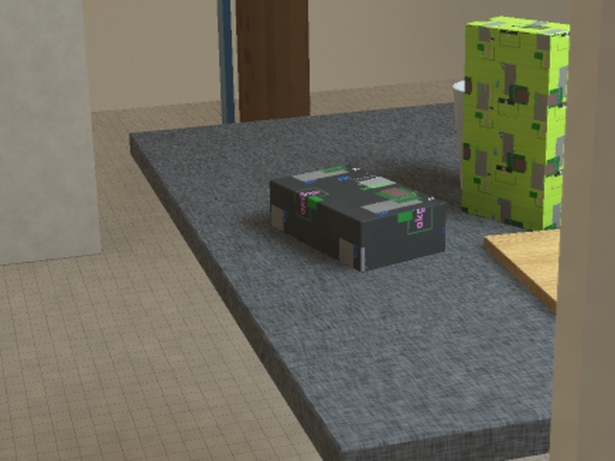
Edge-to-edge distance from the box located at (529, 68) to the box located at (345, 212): 86 millimeters
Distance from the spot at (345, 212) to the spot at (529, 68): 223 millimeters
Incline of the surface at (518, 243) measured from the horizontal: 0°
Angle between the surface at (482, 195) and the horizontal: 90°
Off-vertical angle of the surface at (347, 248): 0°
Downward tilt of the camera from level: 19°
